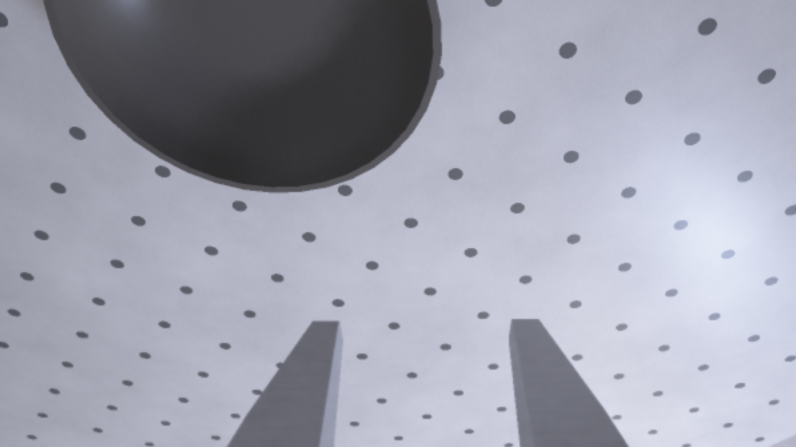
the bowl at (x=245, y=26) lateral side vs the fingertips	left
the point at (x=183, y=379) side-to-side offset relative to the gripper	left: 15.9 cm
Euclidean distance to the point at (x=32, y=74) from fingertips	20.6 cm
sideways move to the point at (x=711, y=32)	right: 11.2 cm
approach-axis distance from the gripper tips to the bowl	12.6 cm
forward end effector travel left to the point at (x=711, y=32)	12.8 cm
